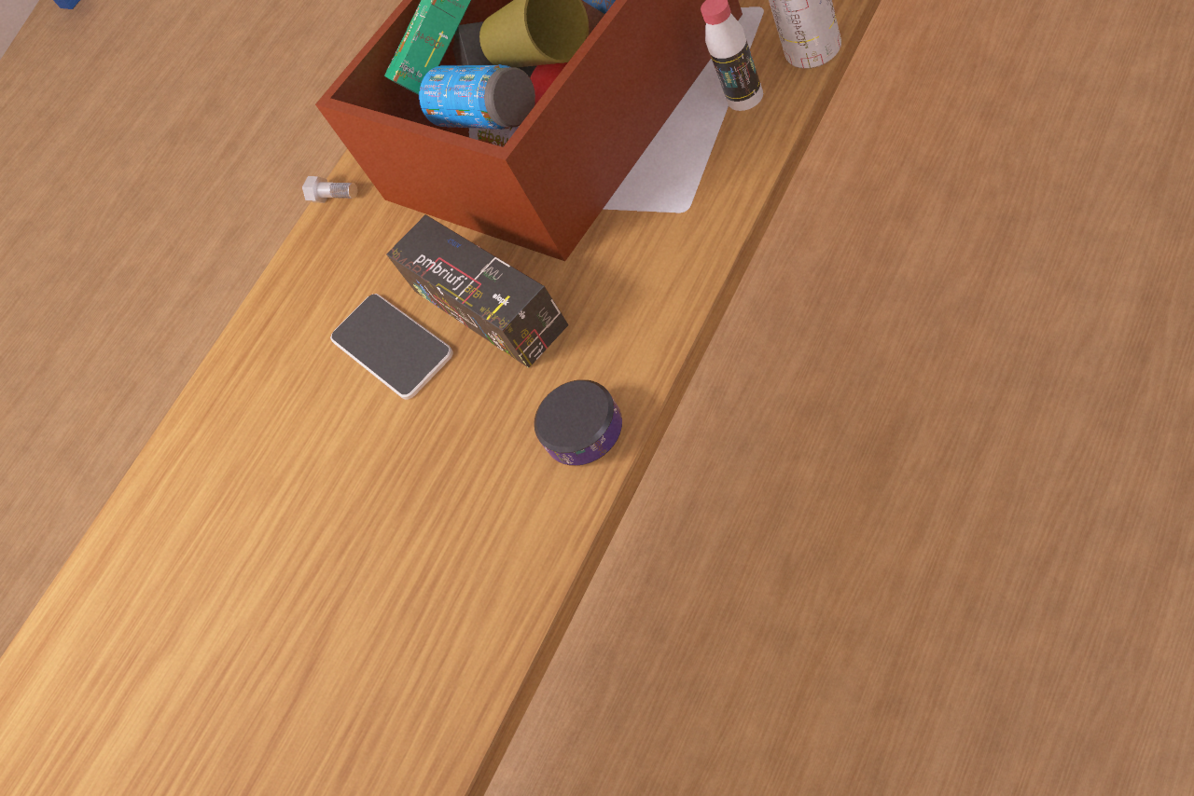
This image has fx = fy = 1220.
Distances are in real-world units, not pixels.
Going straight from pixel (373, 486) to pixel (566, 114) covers 0.45 metres.
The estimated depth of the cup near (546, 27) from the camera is 1.38 metres.
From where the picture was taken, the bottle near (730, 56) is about 1.34 metres away.
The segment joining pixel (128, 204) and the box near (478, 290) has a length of 2.18 metres.
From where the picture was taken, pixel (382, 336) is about 1.40 metres away.
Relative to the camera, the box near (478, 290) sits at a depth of 1.30 metres.
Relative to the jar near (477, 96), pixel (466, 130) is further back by 0.26 metres.
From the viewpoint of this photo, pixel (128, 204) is 3.15 metres away.
